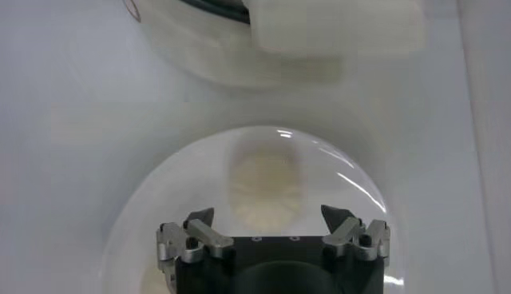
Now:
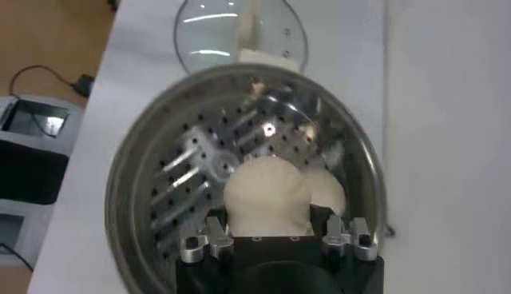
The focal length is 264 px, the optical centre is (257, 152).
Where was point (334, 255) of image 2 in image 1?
on the gripper
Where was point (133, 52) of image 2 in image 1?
out of view
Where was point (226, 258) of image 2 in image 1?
on the gripper
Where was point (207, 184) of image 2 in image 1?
out of view
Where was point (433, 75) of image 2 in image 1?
out of view
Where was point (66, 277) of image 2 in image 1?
[8, 114]
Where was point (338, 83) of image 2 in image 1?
out of view
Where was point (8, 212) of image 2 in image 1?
out of view
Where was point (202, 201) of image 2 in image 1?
out of view
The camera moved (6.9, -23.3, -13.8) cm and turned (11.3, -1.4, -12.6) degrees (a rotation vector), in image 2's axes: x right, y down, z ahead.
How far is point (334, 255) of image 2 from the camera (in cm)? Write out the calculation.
In image 1: it moves with the camera, so can't triangulate
Depth ≈ 14.9 cm
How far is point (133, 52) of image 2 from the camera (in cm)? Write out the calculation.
In image 1: out of view, so can't triangulate
Depth ≈ 51.3 cm
